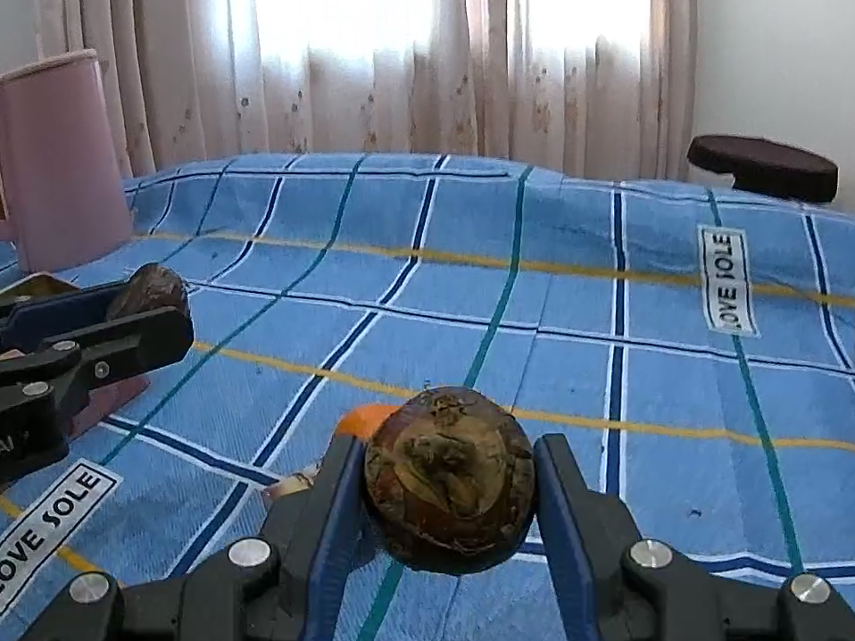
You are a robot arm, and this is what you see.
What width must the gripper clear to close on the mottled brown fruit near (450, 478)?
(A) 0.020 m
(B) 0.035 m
(B)
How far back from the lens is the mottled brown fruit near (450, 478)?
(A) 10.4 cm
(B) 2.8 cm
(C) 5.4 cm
(A)
